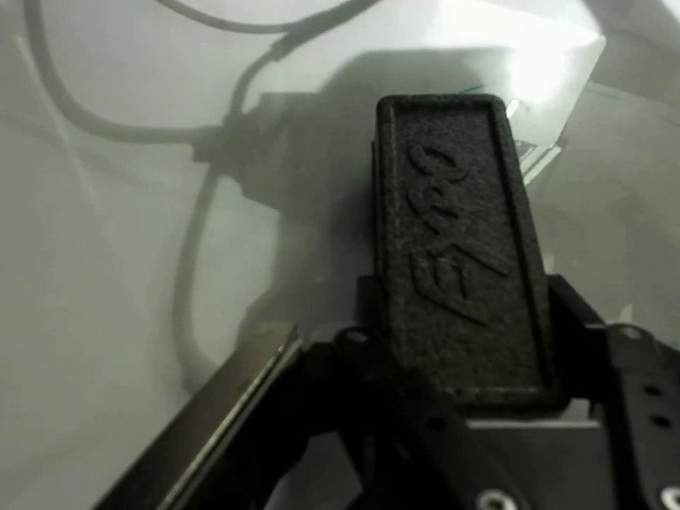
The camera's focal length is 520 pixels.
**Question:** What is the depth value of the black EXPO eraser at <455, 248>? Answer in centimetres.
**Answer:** 15.0

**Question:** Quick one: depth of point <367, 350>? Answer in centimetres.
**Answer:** 11.6

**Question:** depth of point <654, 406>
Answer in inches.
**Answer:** 3.5

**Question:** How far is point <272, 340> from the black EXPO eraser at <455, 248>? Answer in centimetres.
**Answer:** 6.2

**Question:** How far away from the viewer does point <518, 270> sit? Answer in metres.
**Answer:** 0.147

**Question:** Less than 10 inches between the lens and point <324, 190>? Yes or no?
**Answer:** yes

